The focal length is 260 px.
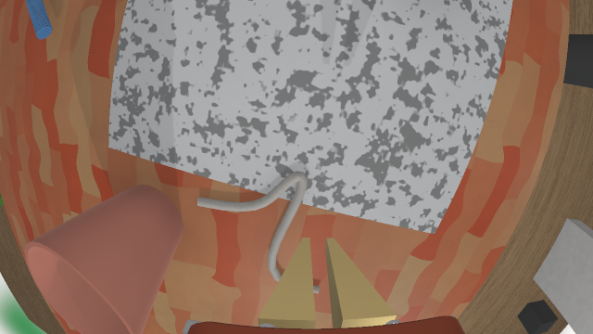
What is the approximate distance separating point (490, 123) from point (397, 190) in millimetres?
90

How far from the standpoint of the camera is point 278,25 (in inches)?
5.58

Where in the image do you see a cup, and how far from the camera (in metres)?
[109,260], 0.102 metres

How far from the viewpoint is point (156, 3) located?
5.34 inches

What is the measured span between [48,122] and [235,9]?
210mm

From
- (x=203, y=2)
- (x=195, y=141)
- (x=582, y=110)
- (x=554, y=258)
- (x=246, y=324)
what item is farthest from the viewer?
(x=554, y=258)

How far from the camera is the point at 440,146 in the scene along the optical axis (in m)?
0.16

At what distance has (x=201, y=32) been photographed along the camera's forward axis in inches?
5.66

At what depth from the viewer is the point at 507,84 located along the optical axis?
144 mm

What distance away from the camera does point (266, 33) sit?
14.4cm

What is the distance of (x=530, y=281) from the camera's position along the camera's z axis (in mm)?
1414

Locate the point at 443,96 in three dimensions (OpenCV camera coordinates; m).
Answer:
(0.098, -0.047, 0.151)

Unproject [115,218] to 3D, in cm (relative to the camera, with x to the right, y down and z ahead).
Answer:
(-10.8, 3.1, 12.7)

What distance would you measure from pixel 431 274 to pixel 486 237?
63 millimetres

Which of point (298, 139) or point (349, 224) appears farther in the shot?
point (349, 224)

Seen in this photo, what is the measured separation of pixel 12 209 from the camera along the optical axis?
8.36 inches

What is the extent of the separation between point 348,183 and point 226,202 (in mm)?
86
